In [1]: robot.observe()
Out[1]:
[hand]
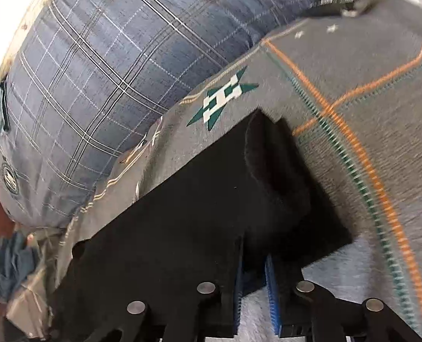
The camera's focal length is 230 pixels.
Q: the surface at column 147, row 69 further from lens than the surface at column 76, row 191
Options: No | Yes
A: No
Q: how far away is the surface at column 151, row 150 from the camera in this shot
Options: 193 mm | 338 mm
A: 338 mm
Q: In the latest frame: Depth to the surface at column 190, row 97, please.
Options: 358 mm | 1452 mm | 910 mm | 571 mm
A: 358 mm
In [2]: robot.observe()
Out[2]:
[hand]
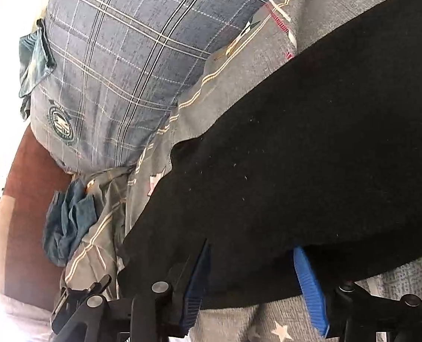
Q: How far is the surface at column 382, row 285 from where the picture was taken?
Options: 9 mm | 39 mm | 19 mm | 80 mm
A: 80 mm
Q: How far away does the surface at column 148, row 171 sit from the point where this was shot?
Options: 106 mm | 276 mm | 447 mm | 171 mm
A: 447 mm
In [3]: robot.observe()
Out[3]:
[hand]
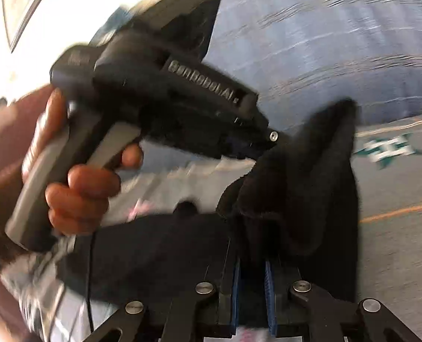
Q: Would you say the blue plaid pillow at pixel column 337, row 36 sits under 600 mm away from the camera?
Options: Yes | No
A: Yes
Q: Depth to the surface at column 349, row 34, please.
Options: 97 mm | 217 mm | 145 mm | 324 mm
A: 324 mm
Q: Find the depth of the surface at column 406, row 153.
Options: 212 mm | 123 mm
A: 212 mm
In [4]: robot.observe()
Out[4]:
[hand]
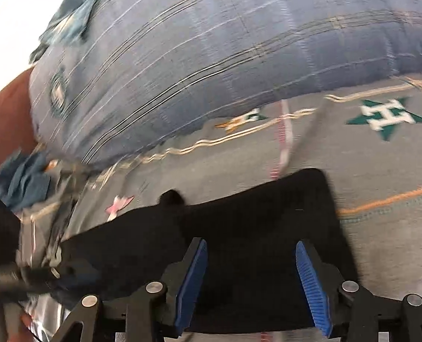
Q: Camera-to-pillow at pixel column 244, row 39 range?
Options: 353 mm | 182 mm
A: 353 mm
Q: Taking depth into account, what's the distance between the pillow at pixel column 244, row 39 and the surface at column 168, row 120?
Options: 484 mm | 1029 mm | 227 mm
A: 227 mm
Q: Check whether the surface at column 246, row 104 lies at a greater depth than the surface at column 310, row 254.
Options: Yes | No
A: Yes
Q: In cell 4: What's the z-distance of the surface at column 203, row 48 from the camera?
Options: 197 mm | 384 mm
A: 384 mm
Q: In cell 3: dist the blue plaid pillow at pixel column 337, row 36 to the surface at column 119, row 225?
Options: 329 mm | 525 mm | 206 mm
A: 525 mm
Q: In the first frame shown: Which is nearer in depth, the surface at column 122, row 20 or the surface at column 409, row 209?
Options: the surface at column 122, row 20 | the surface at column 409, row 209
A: the surface at column 409, row 209
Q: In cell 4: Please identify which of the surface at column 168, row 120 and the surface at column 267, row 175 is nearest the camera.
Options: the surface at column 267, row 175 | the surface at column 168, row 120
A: the surface at column 267, row 175
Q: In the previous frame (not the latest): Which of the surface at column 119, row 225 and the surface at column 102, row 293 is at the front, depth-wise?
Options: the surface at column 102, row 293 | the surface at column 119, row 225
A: the surface at column 102, row 293
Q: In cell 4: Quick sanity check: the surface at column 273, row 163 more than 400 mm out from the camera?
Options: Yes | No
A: No
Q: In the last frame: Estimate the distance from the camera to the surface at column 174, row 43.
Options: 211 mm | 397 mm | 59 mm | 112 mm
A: 397 mm
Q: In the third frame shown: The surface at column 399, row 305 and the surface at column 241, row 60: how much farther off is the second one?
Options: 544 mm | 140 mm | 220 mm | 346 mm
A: 346 mm
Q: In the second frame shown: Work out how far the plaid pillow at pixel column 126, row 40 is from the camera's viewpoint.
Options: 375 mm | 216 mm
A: 375 mm
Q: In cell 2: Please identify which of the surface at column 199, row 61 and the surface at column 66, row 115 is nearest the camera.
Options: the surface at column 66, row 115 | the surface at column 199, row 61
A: the surface at column 199, row 61
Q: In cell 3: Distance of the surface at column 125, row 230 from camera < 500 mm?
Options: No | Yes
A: Yes
